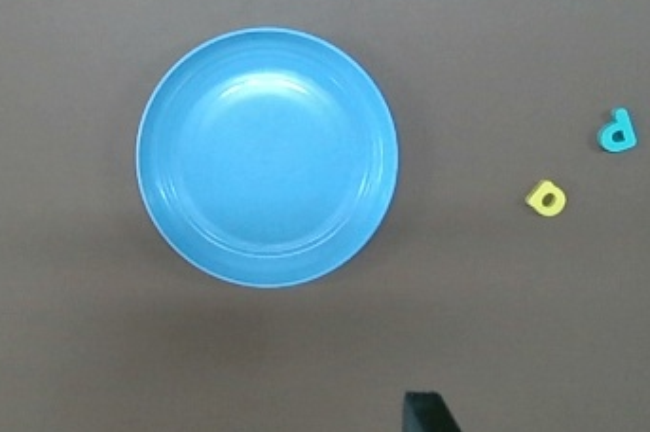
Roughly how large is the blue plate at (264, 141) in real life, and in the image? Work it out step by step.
Physical size ≈ 19.6 cm
Opposite edges: (137, 158), (397, 158)
Size in the image = 397 − 137 = 260 px
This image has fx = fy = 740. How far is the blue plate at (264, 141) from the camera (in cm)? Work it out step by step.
Depth = focal length × physical size ÷ size in the image = 740 × 19.6 ÷ 260 = 55.8 cm
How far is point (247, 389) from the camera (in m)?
0.595
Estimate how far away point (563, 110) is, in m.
0.567
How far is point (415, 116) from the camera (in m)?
0.572
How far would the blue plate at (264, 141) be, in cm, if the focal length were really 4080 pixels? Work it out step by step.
Depth = focal length × physical size ÷ size in the image = 4080 × 19.6 ÷ 260 = 307.6 cm
